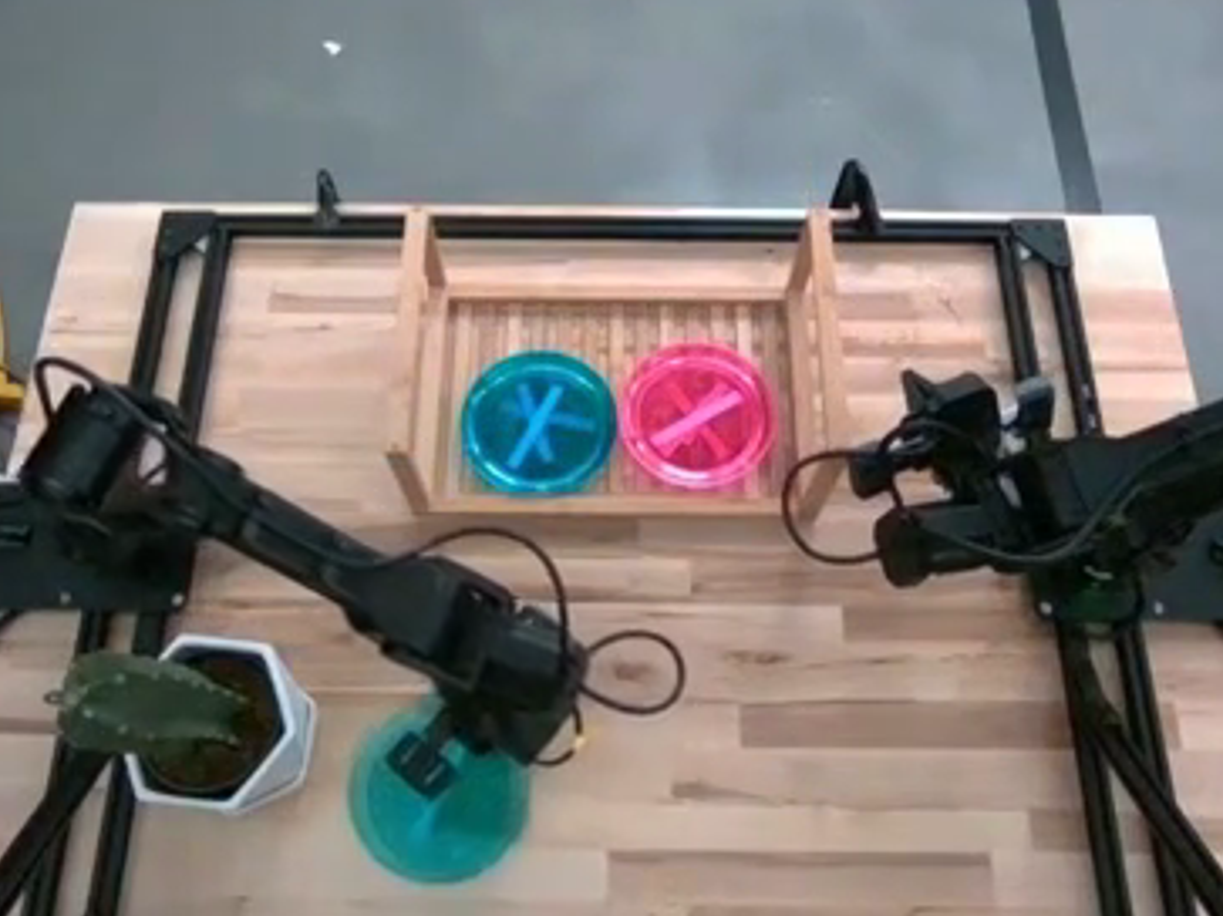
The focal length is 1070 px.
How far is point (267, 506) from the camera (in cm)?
69.6
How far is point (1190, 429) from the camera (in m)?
0.735
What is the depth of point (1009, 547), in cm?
79.1
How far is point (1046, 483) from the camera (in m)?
0.769
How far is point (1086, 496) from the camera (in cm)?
75.4
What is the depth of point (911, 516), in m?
0.805
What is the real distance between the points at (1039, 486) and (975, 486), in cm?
5.3
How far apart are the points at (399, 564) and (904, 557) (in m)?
0.378
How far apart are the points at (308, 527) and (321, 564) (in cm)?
2.7
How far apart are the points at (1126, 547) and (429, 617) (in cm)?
57.5
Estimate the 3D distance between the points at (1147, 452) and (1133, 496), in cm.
3.2
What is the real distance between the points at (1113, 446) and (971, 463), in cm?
12.5
